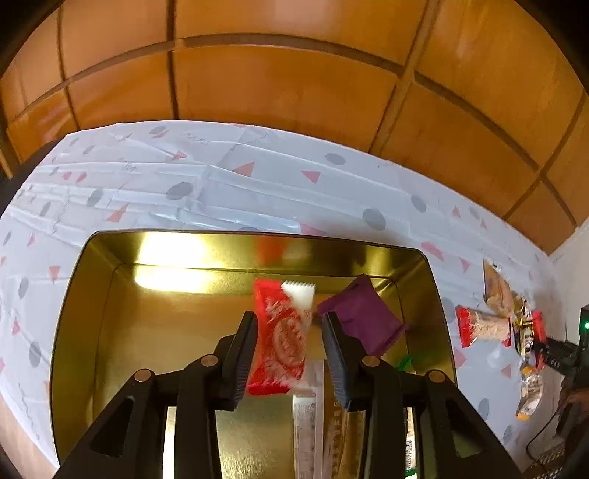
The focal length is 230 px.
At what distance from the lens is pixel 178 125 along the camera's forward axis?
30.8 cm

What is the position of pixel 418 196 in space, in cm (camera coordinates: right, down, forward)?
(19.4, -9.1, 29.3)

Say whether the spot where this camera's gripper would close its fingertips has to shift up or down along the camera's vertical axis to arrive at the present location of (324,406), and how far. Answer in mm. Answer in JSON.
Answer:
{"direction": "down", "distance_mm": 75}

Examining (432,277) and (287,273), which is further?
(287,273)

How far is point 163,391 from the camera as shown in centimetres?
6.1

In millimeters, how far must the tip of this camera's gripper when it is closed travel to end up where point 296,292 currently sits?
35

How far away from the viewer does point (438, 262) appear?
0.235m

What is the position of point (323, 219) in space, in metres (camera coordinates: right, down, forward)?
(0.035, -0.039, 0.234)

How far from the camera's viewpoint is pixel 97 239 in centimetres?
13.1

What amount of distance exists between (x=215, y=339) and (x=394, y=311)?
151 mm

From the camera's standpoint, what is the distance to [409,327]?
166 mm

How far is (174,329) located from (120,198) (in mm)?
186

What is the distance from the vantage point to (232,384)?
6.7 centimetres

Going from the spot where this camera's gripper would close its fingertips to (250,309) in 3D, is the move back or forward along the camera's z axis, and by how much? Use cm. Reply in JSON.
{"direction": "forward", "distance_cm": 4.3}

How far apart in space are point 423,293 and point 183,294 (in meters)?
0.193

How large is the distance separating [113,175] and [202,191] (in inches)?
6.34

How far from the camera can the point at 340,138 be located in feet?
1.121

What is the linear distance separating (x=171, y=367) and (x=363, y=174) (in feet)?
1.034

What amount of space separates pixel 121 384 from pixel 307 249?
0.612 ft

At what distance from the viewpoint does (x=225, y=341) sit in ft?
0.292

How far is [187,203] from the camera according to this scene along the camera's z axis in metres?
0.220

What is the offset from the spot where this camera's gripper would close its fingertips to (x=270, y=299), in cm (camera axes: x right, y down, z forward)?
(-1.3, -0.4, 2.8)

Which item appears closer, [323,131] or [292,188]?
[292,188]

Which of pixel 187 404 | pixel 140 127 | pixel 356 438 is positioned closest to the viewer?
pixel 187 404

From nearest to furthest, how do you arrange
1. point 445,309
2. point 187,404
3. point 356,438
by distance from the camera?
point 187,404
point 356,438
point 445,309

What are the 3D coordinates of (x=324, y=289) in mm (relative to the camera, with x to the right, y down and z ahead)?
(30, 28, 190)

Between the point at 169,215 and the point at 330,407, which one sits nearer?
the point at 330,407
